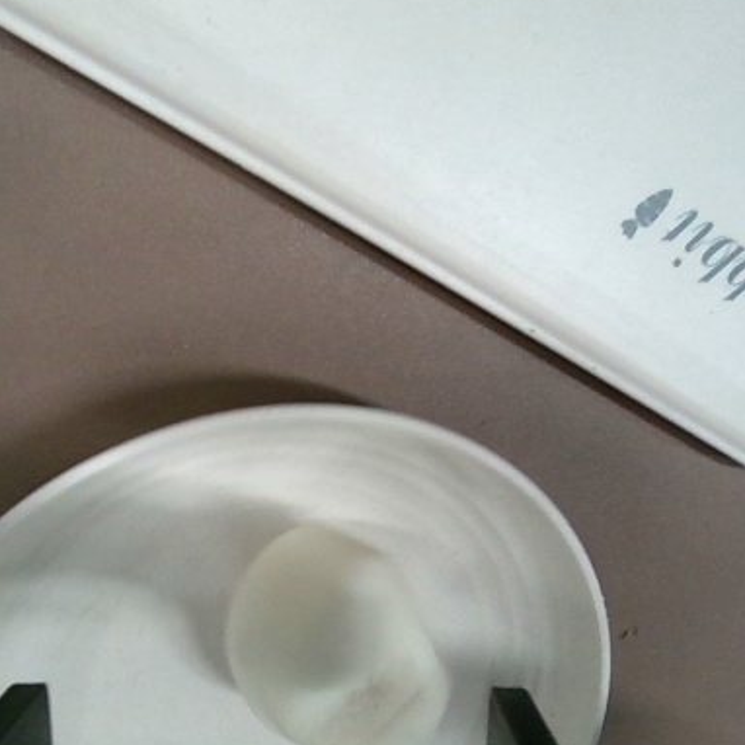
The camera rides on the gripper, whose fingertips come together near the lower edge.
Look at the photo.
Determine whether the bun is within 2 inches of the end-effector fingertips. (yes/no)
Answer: yes
